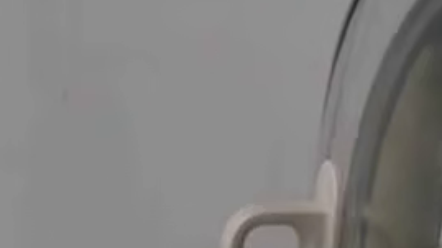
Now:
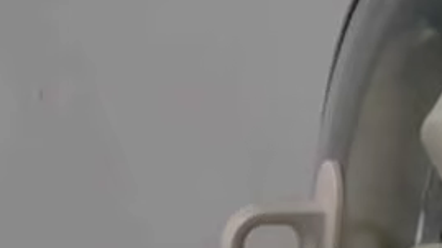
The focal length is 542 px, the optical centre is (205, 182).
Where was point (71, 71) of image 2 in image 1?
[93, 73]
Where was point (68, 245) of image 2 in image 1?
[86, 246]
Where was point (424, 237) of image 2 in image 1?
out of view
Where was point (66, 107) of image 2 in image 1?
[87, 109]
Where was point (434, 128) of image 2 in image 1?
out of view
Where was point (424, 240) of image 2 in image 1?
out of view
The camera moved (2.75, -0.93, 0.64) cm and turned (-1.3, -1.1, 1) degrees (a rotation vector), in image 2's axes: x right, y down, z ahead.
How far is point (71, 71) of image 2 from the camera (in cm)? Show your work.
Match in image 1: (93, 73)
Lens distortion: small
With the camera's turn undone = (93, 73) rotated by (1.3, 1.1, -1) degrees = (101, 62)
Shift in x = 101 - 71 = 30 px
Pixels from centre = 101 - 205 = -104 px
Depth = (focal length × move right - pixels from centre × move ahead) / shift = (542 × 2.75 - (-104) × 0.64) / 30 = (1490.5 - (-66.56)) / 30 = 1557.06 / 30 = 51.9 cm
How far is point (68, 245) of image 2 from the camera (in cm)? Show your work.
Match in image 1: (86, 246)
Lens distortion: small
With the camera's turn undone = (86, 246) rotated by (1.3, 1.1, -1) degrees = (98, 235)
Shift in x = 98 - 68 = 30 px
Pixels from centre = 98 - 205 = -107 px
Depth = (focal length × move right - pixels from centre × move ahead) / shift = (542 × 2.75 - (-107) × 0.64) / 30 = (1490.5 - (-68.48)) / 30 = 1558.98 / 30 = 52.0 cm
